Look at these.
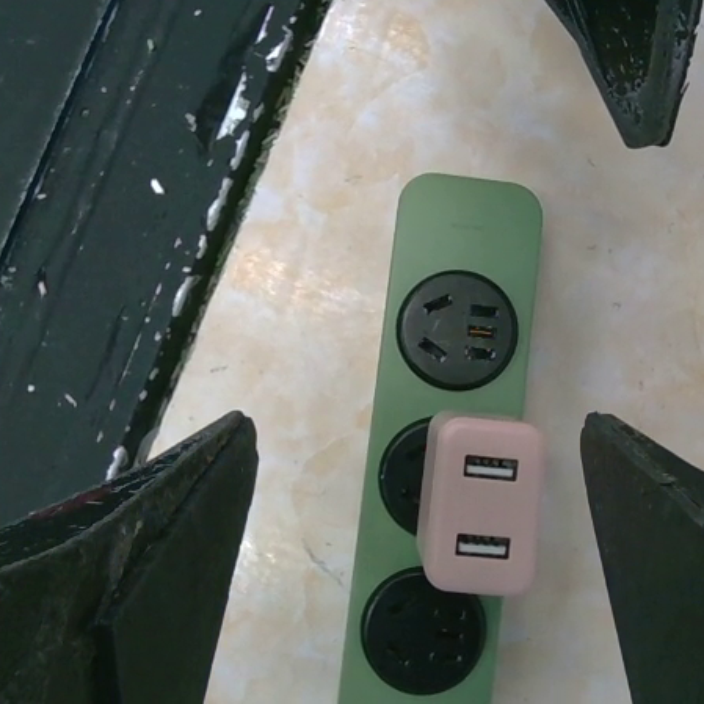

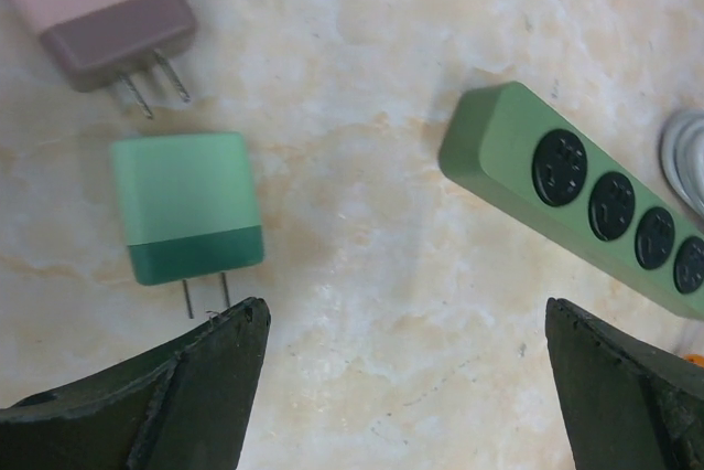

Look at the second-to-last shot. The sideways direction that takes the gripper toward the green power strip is right.
